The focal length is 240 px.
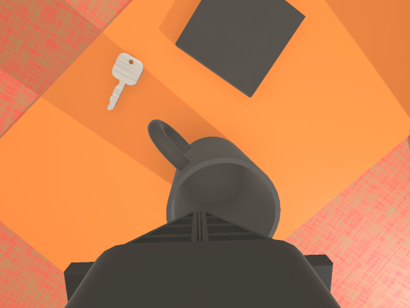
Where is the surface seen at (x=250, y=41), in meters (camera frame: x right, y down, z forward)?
(0.039, -0.096, 0.210)

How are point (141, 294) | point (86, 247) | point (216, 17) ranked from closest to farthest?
point (141, 294) → point (216, 17) → point (86, 247)

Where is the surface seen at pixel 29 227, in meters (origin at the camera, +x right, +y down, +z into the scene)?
(-0.174, 0.073, 0.243)

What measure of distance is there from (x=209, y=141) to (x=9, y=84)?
18.5cm

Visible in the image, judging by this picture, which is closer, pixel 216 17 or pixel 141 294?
pixel 141 294

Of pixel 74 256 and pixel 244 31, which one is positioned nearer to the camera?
pixel 244 31

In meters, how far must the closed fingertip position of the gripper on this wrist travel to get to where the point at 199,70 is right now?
0.143

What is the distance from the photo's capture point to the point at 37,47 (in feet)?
0.696

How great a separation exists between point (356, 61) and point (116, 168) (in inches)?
9.67

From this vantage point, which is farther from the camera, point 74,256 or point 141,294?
point 74,256

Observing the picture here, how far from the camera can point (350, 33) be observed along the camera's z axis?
22.1cm

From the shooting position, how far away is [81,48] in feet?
0.702

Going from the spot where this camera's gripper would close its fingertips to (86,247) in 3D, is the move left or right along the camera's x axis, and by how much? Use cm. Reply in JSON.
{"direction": "left", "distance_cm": 11.8}

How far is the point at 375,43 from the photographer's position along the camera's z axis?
22.4 centimetres

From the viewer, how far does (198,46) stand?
20.9 cm

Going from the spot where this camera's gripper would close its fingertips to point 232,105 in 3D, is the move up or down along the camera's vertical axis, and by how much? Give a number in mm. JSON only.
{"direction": "up", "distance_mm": 83}

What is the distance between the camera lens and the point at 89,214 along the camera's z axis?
24.3cm

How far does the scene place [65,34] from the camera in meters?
0.211

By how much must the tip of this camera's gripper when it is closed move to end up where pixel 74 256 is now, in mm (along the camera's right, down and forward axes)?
(-131, 67, 116)

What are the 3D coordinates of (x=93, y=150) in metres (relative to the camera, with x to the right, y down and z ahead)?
(-0.105, -0.003, 0.231)

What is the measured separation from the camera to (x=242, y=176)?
23.8 cm

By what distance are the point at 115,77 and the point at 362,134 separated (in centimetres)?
24.1

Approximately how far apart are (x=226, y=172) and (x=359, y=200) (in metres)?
0.145

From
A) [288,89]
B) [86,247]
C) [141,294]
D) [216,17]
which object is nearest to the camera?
[141,294]

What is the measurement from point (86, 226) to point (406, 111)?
1.098 feet

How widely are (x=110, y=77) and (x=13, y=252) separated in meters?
0.204

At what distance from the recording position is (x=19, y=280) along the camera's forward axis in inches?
10.01
